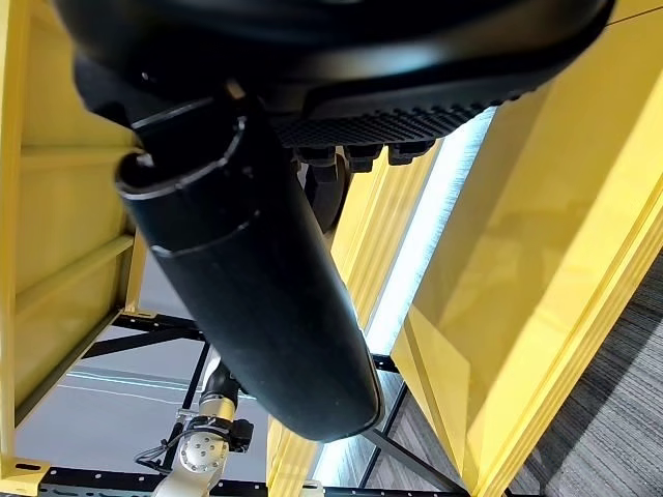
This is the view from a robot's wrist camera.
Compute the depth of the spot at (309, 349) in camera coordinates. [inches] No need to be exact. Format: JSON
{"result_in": 3}
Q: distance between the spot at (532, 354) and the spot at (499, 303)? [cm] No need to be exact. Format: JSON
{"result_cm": 12}
